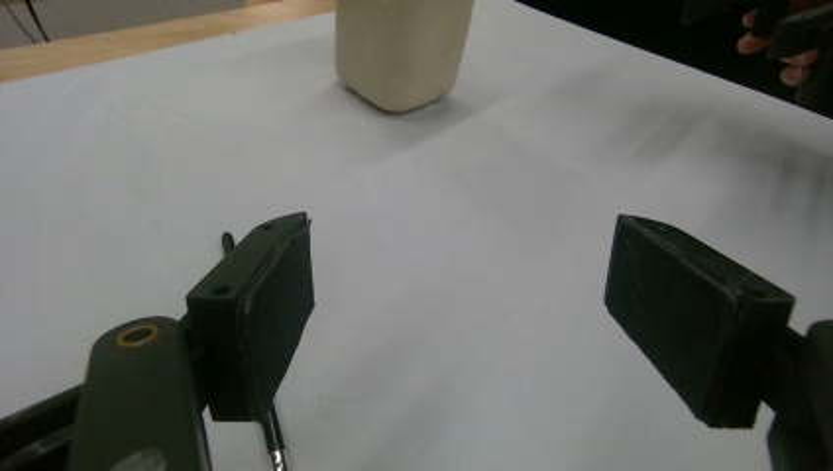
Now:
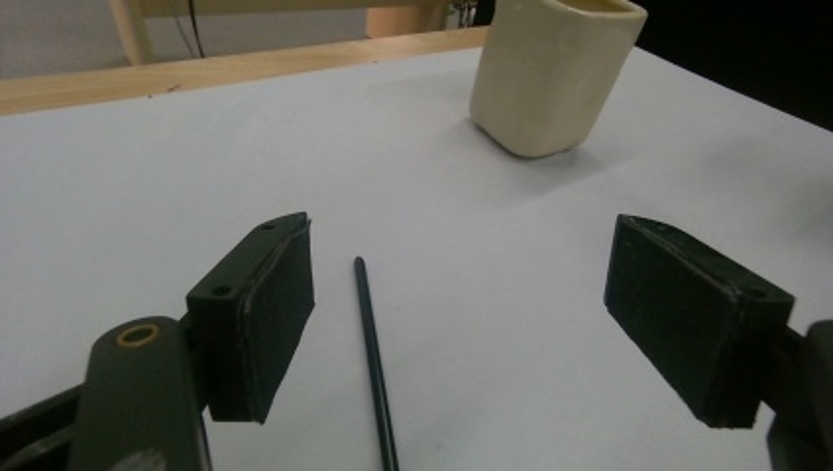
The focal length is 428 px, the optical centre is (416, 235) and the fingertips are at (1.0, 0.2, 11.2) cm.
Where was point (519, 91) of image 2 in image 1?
[377, 46]
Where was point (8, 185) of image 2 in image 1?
out of view
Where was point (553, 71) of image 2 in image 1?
[403, 22]
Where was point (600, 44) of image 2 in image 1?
out of view
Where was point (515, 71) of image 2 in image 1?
[369, 26]
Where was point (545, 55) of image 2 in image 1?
[392, 7]
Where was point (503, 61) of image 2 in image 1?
[357, 18]
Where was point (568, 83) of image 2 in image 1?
[421, 32]
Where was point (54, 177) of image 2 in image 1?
out of view
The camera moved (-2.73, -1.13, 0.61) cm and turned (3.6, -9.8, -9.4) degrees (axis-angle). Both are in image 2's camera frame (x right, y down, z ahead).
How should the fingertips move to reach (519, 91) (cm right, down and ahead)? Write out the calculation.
Same point in image 1: (377, 46)
Lens distortion: small
Without the rotation = (377, 46) rotated by (-3.6, 9.8, 9.4) degrees = (479, 79)
Parallax in x = 479 − 519 = -40 px
Pixels from centre = 479 − 416 = 63 px
Depth = (focal length × move right − pixels from centre × move ahead) / parallax = (428 × (-2.73) − 63 × 0.61) / (-40) = (-1168.44 − 38.43) / (-40) = -1206.87 / (-40) = 30.2 cm
Right of the camera = (x − centre x) × depth / focal length = (519 − 416) × 30.2 / 428 = 7.3 cm
Down from the camera = (y − centre y) × depth / focal length = (91 − 235) × 30.2 / 428 = -10.2 cm
From the fingertips = (right, down, depth) − fingertips = (7.3, -10.2, 30.2) − (1.0, 0.2, 11.2) = (6.3, -10.4, 19.0) cm
Between the fingers? no
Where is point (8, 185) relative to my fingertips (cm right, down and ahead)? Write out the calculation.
Same point in image 1: out of view, so can't triangulate
Depth by eye ≈ 22.6 cm
Right of the camera ≈ -21.8 cm
Down from the camera ≈ -2.7 cm
From the fingertips = (right, down, depth) − fingertips = (-21.8, -2.7, 22.6) − (1.0, 0.2, 11.2) = (-22.8, -2.9, 11.4) cm
Between the fingers? no
